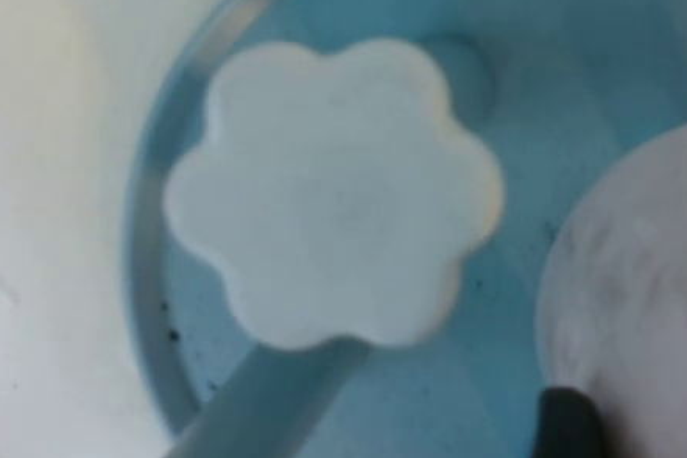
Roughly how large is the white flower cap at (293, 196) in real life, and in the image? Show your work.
Actual size ~ 3.4 cm
Opposite edges: (162, 200), (505, 190)
Size in the image = sqrt((505 - 162)**2 + (200 - 190)**2) = 343 px
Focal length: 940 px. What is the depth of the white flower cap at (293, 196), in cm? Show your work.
Depth = focal length * actual size / size in the image = 940 * 3.4 / 343 = 9.3 cm
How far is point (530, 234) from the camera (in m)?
0.243
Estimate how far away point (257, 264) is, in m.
0.093
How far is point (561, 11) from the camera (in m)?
0.231
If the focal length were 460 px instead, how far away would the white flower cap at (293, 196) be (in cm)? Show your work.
Depth = focal length * actual size / size in the image = 460 * 3.4 / 343 = 4.6 cm
